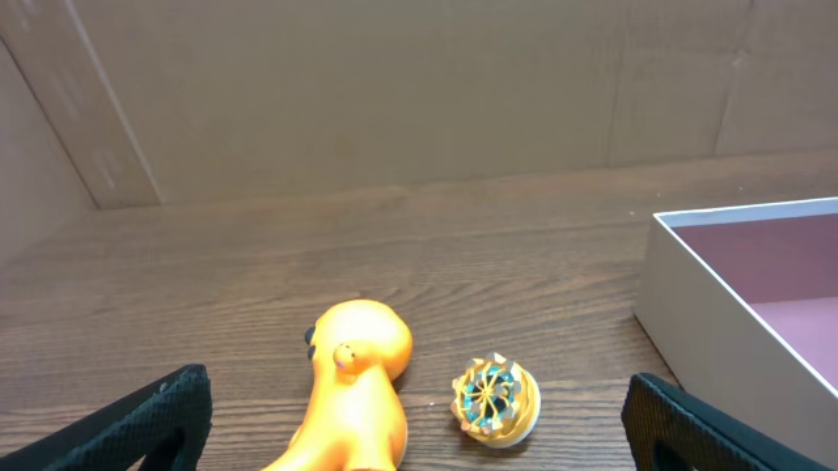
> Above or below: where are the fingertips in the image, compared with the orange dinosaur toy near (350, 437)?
The fingertips appear above the orange dinosaur toy near (350, 437) in the image.
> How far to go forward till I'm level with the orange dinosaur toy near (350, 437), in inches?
I'd say 2.7 in.
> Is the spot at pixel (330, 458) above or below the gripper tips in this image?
In the image, the spot at pixel (330, 458) is below the gripper tips.
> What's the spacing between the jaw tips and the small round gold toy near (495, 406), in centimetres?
It measures 16.9 cm.
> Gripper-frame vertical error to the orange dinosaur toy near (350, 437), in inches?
The TCP, moving up or down in the gripper's own frame to center on the orange dinosaur toy near (350, 437), needs to go 4.1 in down.
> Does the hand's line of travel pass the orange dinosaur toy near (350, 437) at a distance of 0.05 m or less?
No.
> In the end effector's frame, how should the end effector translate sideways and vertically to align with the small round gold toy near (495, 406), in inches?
The gripper should go 1.7 in right and 4.9 in down.
